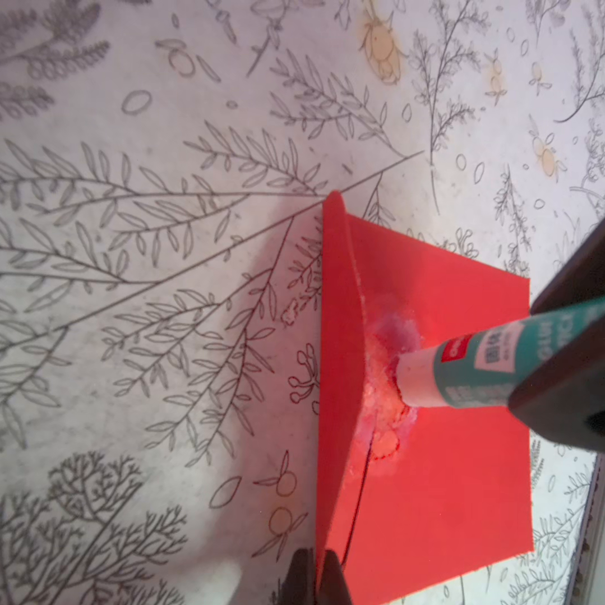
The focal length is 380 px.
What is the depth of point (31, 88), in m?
0.076
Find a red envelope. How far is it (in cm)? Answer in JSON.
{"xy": [423, 475], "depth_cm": 12.4}
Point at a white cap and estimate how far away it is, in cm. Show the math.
Position in the image: (415, 377)
Endpoints: (414, 352), (425, 406)
Size in the image = √((425 − 414)² + (406 − 352)²) = 55 px
Actual size ≈ 1.5 cm
Depth = focal length × actual size / size in the image = 380 × 1.5 / 55 = 10.4 cm
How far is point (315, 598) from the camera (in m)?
0.078
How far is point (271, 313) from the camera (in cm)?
10.1
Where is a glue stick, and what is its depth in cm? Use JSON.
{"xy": [467, 372], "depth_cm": 8.8}
